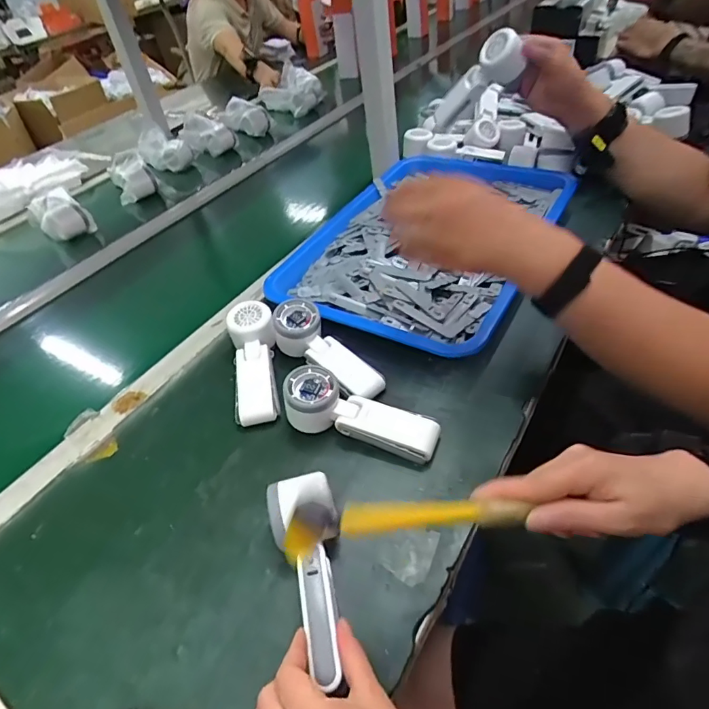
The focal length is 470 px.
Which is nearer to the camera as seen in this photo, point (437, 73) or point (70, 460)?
point (70, 460)

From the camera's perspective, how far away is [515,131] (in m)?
0.935

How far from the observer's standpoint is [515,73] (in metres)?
0.739

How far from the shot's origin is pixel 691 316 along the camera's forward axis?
0.450 m

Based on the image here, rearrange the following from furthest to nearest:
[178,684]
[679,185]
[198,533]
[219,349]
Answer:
[679,185]
[219,349]
[198,533]
[178,684]

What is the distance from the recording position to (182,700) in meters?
0.360

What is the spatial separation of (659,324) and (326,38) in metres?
1.824

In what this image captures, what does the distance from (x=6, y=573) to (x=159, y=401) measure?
0.723 ft

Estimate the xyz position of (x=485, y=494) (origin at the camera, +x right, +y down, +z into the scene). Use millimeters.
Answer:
(92, 98, 331)

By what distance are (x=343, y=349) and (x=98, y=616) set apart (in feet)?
1.169

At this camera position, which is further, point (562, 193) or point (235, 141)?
point (235, 141)

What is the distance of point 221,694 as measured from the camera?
0.361m

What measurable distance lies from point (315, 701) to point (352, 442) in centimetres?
24.3

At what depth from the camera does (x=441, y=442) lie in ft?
1.625

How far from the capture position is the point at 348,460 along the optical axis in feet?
1.610

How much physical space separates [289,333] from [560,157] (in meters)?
0.590

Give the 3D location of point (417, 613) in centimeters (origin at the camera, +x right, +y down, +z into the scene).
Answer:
(5.2, 21.2, 38.7)

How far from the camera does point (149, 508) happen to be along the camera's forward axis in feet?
1.576

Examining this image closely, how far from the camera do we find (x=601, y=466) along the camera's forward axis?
322 millimetres

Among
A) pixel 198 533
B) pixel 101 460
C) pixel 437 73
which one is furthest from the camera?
pixel 437 73

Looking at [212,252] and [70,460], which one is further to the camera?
[212,252]

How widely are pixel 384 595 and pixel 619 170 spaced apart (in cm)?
76.7

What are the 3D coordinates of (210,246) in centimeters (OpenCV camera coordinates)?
(-43.0, -32.2, 141.6)
